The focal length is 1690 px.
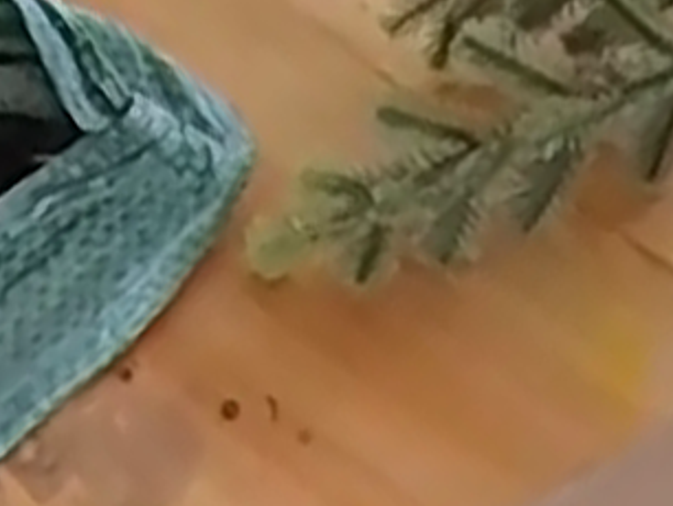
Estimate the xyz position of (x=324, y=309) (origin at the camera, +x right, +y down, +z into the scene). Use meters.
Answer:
(-0.003, 0.013, 0.387)

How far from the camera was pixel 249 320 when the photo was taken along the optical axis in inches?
15.13

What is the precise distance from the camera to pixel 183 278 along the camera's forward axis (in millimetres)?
383

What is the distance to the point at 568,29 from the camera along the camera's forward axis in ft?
1.414

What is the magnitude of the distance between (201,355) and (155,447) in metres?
0.028

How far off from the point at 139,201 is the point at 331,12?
0.124 metres

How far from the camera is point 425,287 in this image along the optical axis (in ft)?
1.282

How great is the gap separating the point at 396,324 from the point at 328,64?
0.109m

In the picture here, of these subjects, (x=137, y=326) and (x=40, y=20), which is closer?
(x=137, y=326)

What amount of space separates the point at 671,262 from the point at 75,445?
14.4 cm

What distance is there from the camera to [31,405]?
0.361m

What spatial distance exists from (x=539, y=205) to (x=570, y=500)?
85 mm

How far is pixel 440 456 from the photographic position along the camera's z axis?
35.8cm

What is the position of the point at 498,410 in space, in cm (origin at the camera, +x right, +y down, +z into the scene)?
(3.4, 3.4, 36.6)

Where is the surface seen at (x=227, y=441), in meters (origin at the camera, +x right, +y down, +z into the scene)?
(-0.023, 0.040, 0.360)

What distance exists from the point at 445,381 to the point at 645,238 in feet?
0.214

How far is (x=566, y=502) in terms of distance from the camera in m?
0.338

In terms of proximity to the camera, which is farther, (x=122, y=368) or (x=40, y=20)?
(x=40, y=20)

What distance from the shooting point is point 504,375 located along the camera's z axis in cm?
37.3

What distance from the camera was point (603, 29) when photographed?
0.427 m
